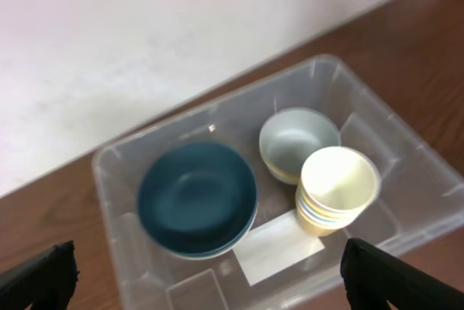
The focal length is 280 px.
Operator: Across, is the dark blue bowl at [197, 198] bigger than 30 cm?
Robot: No.
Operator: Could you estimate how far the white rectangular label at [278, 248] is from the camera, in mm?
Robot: It's roughly 416 mm from the lens.
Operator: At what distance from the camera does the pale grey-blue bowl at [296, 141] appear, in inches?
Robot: I'd say 18.6 in.
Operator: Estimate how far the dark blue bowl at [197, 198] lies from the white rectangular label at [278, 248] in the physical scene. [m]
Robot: 0.143 m or so.
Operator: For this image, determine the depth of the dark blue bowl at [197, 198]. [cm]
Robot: Maybe 42.8 cm.
